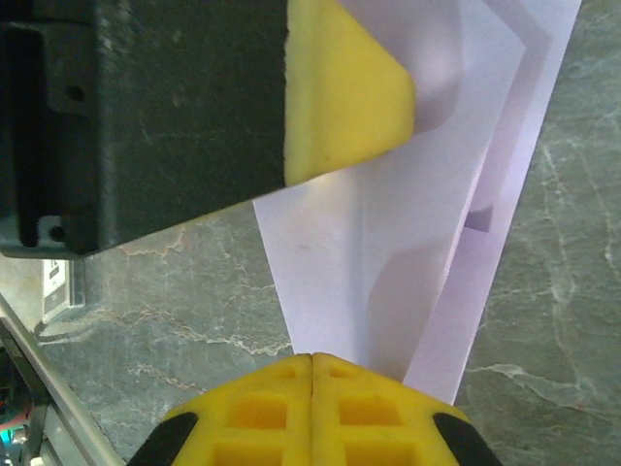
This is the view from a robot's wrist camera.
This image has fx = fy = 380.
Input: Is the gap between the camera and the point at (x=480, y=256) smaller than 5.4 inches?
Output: Yes.
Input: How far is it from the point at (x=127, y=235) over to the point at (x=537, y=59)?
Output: About 3.9 inches.
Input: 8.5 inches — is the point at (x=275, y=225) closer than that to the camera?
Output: Yes.
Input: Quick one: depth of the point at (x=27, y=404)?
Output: About 11.8 inches.
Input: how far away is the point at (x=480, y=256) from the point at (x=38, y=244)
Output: About 3.8 inches.
